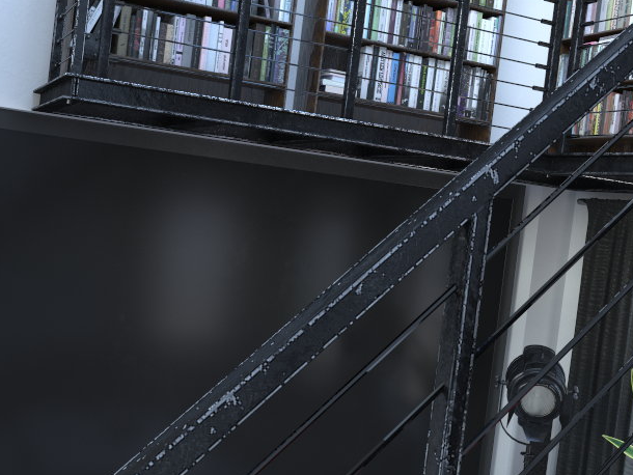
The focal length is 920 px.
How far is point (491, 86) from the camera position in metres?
4.93

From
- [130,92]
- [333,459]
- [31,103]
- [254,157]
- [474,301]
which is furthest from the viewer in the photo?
[333,459]

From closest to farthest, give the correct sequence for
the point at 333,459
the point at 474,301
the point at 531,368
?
1. the point at 474,301
2. the point at 531,368
3. the point at 333,459

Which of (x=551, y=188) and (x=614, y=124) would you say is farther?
(x=551, y=188)

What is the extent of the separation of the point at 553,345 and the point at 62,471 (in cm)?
292

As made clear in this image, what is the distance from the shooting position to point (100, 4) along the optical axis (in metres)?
4.07

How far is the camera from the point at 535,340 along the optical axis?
5505 millimetres

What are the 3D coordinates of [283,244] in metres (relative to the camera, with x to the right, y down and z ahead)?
(-0.17, 0.04, 4.92)

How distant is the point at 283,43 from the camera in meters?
4.42

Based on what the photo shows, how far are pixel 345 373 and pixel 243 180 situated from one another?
1.23 meters

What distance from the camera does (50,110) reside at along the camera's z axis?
4082 millimetres

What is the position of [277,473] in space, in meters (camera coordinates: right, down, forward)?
(-0.21, 1.29, 5.01)

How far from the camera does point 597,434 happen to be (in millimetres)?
5019

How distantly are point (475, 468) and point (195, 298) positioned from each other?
81.8 inches

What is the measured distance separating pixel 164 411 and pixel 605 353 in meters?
2.40

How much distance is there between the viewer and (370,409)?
17.1ft

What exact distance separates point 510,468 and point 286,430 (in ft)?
4.75

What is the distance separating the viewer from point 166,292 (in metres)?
4.68

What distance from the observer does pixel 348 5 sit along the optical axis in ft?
14.9

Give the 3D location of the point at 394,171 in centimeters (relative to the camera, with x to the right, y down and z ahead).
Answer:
(44, -37, 516)

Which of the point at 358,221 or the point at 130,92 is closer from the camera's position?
the point at 130,92

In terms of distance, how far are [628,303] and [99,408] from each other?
2.82 m

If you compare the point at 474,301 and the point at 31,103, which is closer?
the point at 474,301
